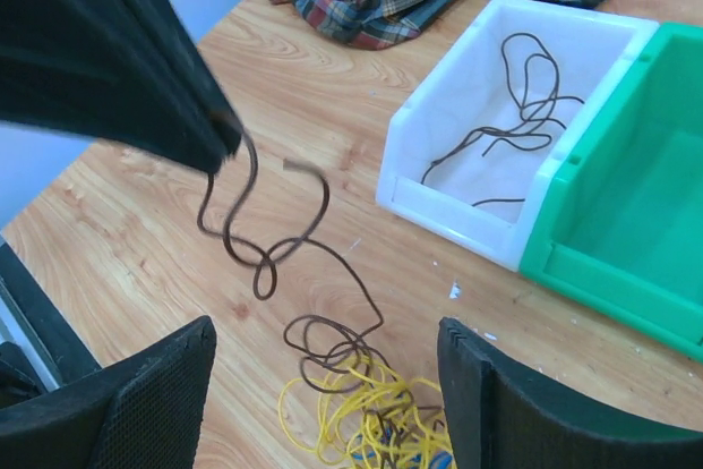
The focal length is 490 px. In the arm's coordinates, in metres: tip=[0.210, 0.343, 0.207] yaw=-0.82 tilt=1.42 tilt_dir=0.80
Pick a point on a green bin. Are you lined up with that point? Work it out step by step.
Green bin: at (685, 210)
Spot straight below the gripper: (428, 451)
Gap right in the image ≈ 0.189 m
Gap up in the image ≈ 0.144 m
Image right, in the arm's axes = (cos(yaw), sin(yaw)) = (cos(-0.82), sin(-0.82)) = (0.682, -0.731)
Image up, in the arm's axes = (-sin(yaw), cos(yaw)) = (0.731, 0.682)
Move = gap right × image right + gap up × image up = 0.189 × (0.682, -0.731) + 0.144 × (0.731, 0.682) = (0.234, -0.040) m
Target = tip + move = (0.210, 0.343) + (0.234, -0.040) = (0.444, 0.303) m
Length of the move = √(0.234² + (-0.040)²) = 0.237 m
Lined up (within 0.02 m)? 0.237 ≥ 0.02, so no
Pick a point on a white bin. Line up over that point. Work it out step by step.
White bin: at (592, 40)
Spot straight below the gripper: (428, 451)
Gap right in the image ≈ 0.149 m
Gap up in the image ≈ 0.252 m
Image right, in the arm's axes = (cos(yaw), sin(yaw)) = (cos(-0.82), sin(-0.82)) = (0.682, -0.731)
Image up, in the arm's axes = (-sin(yaw), cos(yaw)) = (0.731, 0.682)
Move = gap right × image right + gap up × image up = 0.149 × (0.682, -0.731) + 0.252 × (0.731, 0.682) = (0.286, 0.063) m
Target = tip + move = (0.210, 0.343) + (0.286, 0.063) = (0.496, 0.406) m
Length of the move = √(0.286² + 0.063²) = 0.293 m
Lined up before the move (within 0.02 m)? 0.293 ≥ 0.02, so no
